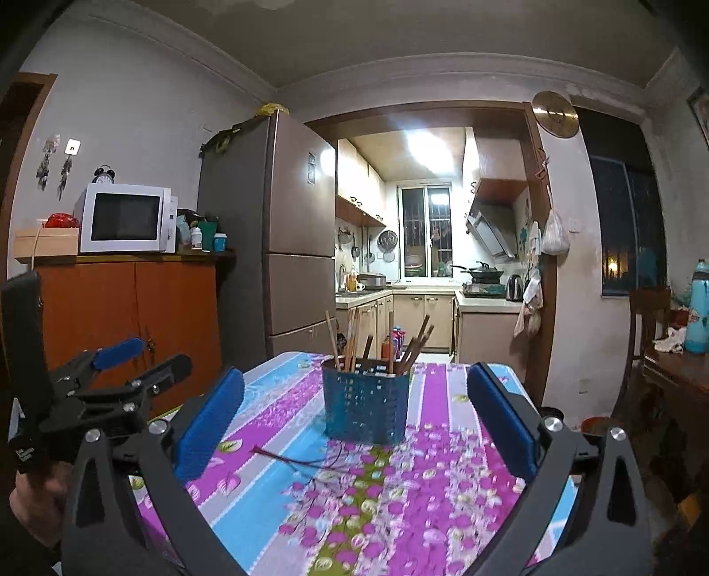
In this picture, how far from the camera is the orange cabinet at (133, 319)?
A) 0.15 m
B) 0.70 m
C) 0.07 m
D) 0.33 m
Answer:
B
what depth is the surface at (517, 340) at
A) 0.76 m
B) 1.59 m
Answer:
B
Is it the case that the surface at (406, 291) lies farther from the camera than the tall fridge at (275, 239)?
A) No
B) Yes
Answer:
B
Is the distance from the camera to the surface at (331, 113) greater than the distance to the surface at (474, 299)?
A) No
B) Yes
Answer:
A
